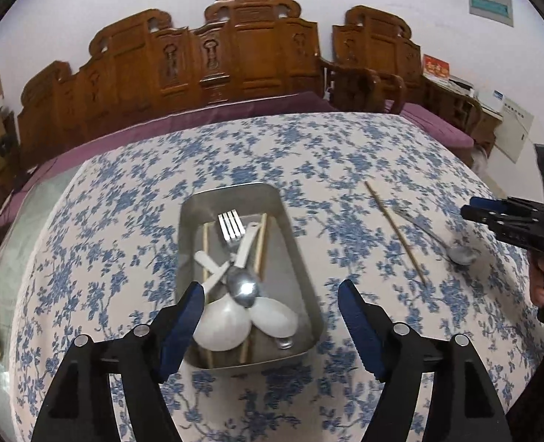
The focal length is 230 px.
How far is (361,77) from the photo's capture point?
2.336 feet

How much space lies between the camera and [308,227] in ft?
1.002

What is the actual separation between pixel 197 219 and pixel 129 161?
1.098 ft

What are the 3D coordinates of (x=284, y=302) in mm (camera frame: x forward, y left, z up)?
(230, -14, -86)

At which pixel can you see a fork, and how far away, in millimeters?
(231, 227), 282 millimeters

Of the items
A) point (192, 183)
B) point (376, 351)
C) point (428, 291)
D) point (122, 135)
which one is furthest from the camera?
point (122, 135)

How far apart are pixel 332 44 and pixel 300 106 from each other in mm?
567

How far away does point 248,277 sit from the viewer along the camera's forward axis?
0.227 metres

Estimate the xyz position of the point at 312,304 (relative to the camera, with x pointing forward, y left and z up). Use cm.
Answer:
(21.8, -4.1, -8.4)

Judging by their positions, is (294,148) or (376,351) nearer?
(376,351)

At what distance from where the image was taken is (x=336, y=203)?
0.336 meters

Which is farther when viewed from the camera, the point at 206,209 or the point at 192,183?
the point at 192,183

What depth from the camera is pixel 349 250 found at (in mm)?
275

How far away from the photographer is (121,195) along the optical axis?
0.374m

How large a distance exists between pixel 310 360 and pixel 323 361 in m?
0.013

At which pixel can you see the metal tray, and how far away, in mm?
[287, 255], 272 mm

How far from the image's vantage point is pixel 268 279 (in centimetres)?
25.0

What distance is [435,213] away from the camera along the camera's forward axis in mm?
318

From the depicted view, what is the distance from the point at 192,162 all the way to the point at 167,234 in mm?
197

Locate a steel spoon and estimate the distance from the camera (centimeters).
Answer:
(243, 288), 21.8 centimeters
